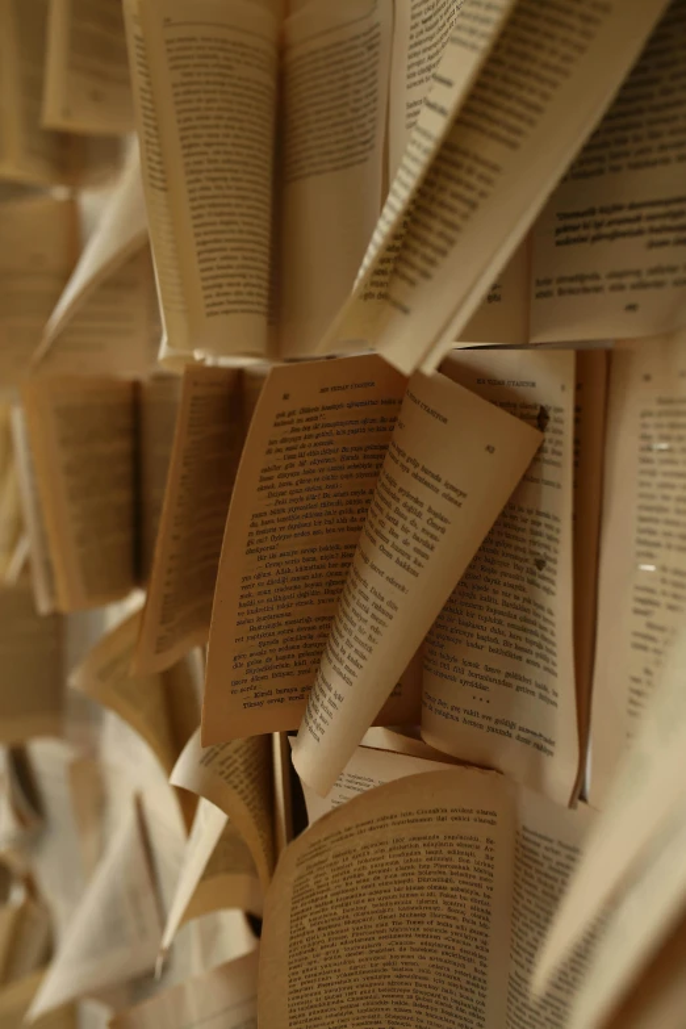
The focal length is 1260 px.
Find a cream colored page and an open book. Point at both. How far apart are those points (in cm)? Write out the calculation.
Cream colored page: pixel (513, 595), depth ≈ 53.9 cm
Open book: pixel (400, 567), depth ≈ 52.4 cm
Offset across the image ≈ 5.1 cm
Depth offset = 53.9 − 52.4 = 1.5 cm
Distance = √(offset across the image² + depth offset²) = √(5.1² + 1.5²) = 5.3 cm
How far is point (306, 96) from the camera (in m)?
0.618
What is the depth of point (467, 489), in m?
0.512
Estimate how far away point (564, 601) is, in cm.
51.7
